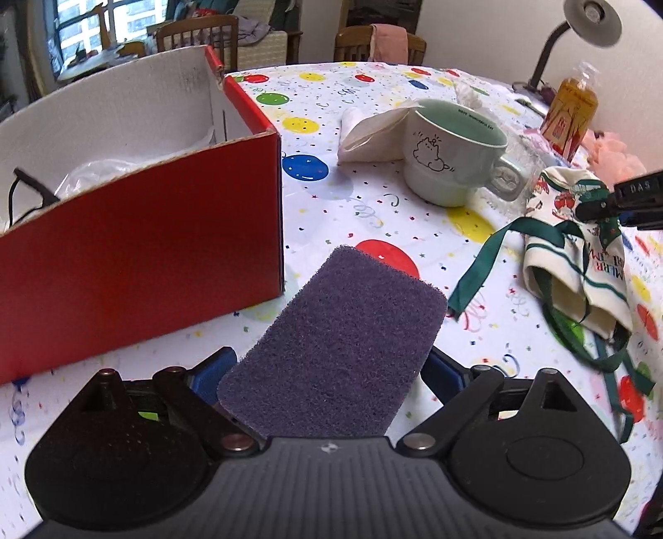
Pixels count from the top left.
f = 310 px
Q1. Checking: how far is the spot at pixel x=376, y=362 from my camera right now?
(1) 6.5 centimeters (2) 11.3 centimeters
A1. (2)

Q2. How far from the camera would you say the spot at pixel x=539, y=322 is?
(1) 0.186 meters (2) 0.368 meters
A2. (1)

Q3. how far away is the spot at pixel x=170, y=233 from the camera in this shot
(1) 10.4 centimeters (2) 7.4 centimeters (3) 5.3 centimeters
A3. (1)

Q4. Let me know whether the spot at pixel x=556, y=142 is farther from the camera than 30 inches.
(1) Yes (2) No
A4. (2)

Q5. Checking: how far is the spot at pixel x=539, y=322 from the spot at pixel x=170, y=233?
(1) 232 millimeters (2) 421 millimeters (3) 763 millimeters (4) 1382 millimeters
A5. (1)

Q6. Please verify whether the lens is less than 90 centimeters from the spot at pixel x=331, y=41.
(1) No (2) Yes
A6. (1)

